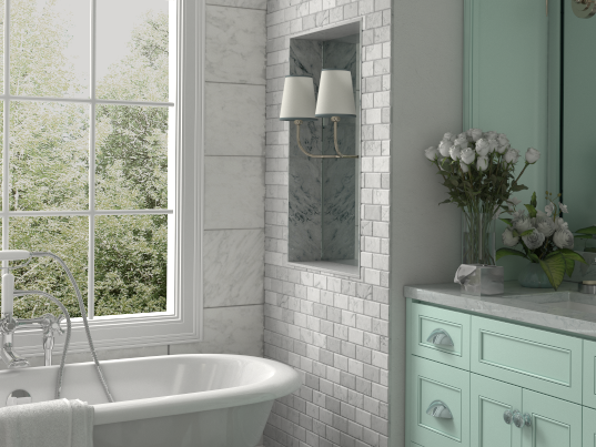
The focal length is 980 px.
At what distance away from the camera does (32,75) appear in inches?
375

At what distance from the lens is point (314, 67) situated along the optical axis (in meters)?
4.83

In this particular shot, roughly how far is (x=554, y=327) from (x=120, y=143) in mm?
7304

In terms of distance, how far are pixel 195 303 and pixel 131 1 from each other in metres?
5.74

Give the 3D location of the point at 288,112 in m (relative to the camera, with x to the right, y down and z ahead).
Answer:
(-0.05, -0.51, 4.54)

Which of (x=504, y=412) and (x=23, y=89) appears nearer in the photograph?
(x=504, y=412)

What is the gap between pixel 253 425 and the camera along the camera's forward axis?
4.02 m

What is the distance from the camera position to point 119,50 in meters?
9.87

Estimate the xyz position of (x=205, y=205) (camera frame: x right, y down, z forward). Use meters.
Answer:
(-0.45, -0.09, 4.92)

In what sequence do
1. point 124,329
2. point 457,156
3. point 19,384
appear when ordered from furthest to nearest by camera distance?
point 124,329, point 19,384, point 457,156

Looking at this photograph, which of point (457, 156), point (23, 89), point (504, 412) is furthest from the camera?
point (23, 89)

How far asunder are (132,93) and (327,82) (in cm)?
604

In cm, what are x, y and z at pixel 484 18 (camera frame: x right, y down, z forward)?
(79, -87, 406)

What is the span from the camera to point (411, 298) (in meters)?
3.98

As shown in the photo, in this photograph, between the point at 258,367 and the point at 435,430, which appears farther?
the point at 258,367

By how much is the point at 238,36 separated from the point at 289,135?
1.96ft

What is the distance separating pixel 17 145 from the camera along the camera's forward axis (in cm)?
950

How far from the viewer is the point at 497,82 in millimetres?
4112

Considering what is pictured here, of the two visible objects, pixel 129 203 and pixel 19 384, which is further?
pixel 129 203

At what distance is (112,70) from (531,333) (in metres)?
7.29

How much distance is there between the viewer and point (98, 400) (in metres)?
4.42

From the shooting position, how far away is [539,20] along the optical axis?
4200mm

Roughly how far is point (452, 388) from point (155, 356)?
1488 mm
